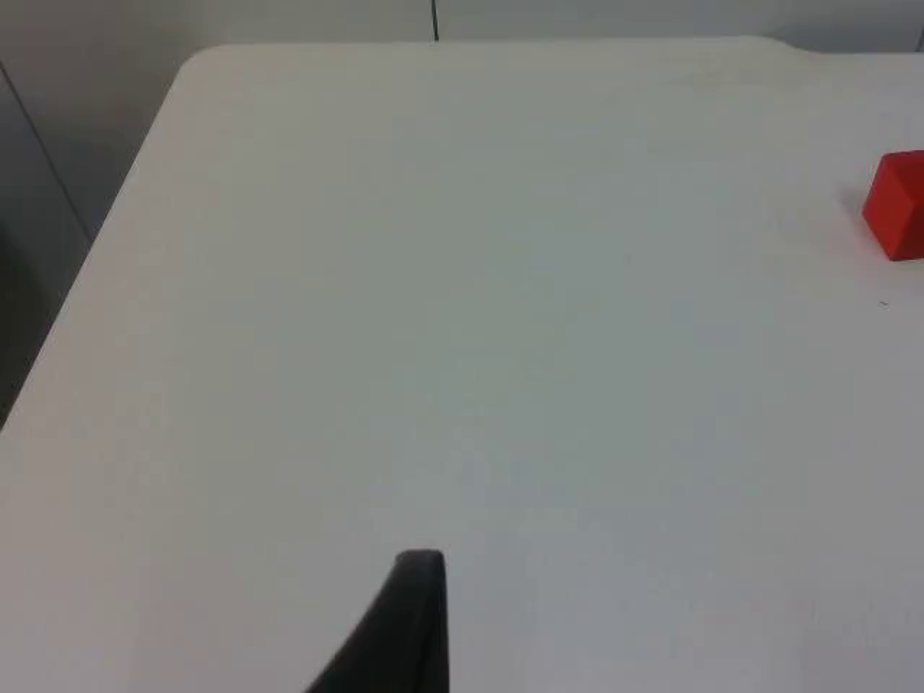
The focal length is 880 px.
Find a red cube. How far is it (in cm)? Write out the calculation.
Pixel: (898, 207)
Endpoints: (892, 153), (892, 260)
Size in the image = 260 - 153 = 107 px
True size ~ 6.5 cm
Depth = focal length * true size / size in the image = 880 * 6.5 / 107 = 53.5 cm
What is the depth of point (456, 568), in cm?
42.4
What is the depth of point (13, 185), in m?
0.892
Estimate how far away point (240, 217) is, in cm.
60.7
